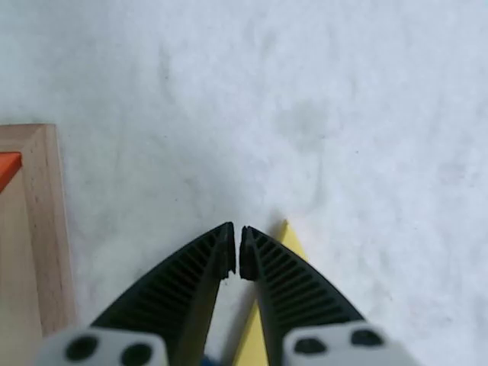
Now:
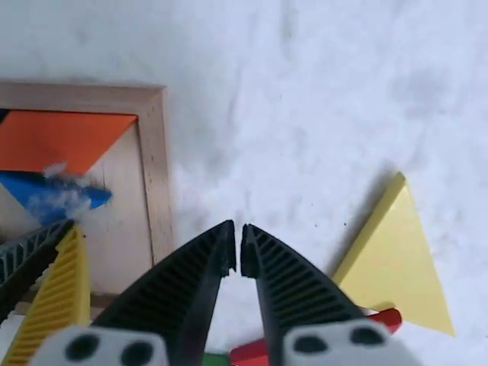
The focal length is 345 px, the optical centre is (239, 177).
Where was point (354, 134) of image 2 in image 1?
[246, 175]
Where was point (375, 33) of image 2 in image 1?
[245, 76]
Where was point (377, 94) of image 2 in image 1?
[259, 132]
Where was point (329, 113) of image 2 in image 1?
[216, 154]
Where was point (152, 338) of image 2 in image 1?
on the gripper
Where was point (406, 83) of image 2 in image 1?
[285, 120]
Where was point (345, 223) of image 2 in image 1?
hidden
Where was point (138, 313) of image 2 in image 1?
on the gripper
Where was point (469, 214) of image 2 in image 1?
[389, 258]
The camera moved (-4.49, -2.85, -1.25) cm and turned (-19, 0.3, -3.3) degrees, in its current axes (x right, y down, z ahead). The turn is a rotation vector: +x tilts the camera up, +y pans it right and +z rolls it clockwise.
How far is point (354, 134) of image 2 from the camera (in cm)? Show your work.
Match in image 1: (246, 175)
Lens distortion: small
Corrected for the turn = (246, 175) rotated by (19, -0.3, 3.3) degrees = (248, 56)
Disparity in x = 248 - 354 = -106 px
Pixels from centre = 248 - 239 = 9 px
Depth = (focal length × move right - pixels from centre × move ahead) / disparity = (345 × (-4.49) - 9 × (-1.25)) / (-106) = (-1549.05 - (-11.25)) / (-106) = -1537.8 / (-106) = 14.5 cm
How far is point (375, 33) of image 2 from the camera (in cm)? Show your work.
Match in image 1: (245, 76)
Lens distortion: small
Corrected for the turn = (245, 76) rotated by (19, -0.3, 3.3) degrees = (255, -67)
Disparity in x = 255 - 375 = -120 px
Pixels from centre = 255 - 239 = 16 px
Depth = (focal length × move right - pixels from centre × move ahead) / disparity = (345 × (-4.49) - 16 × (-1.25)) / (-120) = (-1549.05 - (-20)) / (-120) = -1529.05 / (-120) = 12.7 cm
